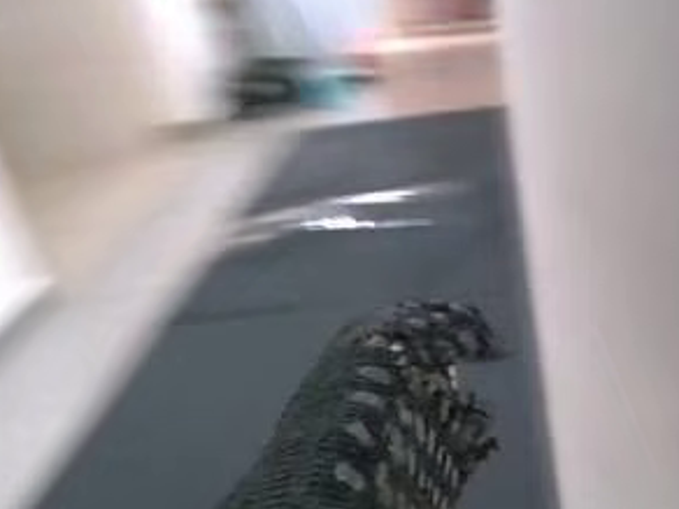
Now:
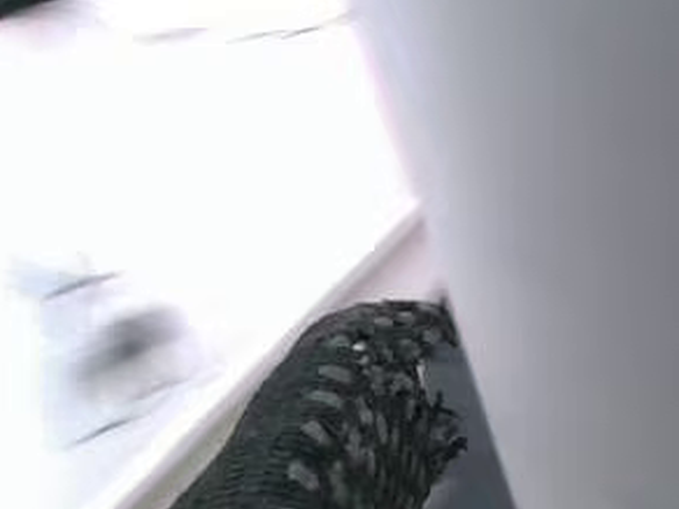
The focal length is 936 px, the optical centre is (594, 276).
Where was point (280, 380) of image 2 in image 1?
on the gripper
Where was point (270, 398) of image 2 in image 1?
on the gripper
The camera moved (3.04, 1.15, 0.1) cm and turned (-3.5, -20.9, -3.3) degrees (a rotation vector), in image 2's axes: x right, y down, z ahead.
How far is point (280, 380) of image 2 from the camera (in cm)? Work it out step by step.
Match in image 1: it moves with the camera, so can't triangulate
Depth ~ 7.9 cm
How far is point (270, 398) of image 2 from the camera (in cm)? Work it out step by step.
Match in image 1: it moves with the camera, so can't triangulate
Depth ~ 7.5 cm
